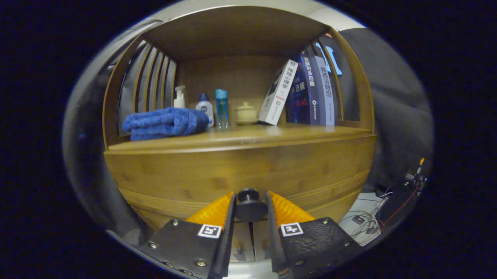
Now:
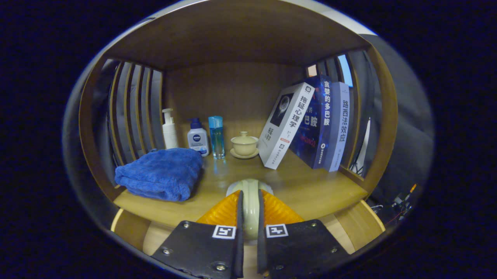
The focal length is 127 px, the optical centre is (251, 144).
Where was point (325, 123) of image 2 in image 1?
[311, 84]
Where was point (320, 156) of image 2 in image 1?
[314, 112]
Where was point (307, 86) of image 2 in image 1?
[291, 62]
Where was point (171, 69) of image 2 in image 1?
[184, 61]
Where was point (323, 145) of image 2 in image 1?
[314, 101]
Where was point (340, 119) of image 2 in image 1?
[322, 79]
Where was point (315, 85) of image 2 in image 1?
[298, 61]
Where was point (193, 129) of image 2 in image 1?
[201, 101]
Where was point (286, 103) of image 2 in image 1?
[278, 77]
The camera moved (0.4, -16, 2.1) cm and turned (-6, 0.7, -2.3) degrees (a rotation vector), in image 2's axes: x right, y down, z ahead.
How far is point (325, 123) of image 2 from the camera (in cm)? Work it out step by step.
In image 1: (311, 84)
Lens distortion: too large to triangulate
Depth ≈ 25.0 cm
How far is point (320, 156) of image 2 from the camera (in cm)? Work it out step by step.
In image 1: (314, 112)
Lens distortion: too large to triangulate
Depth ≈ 27.9 cm
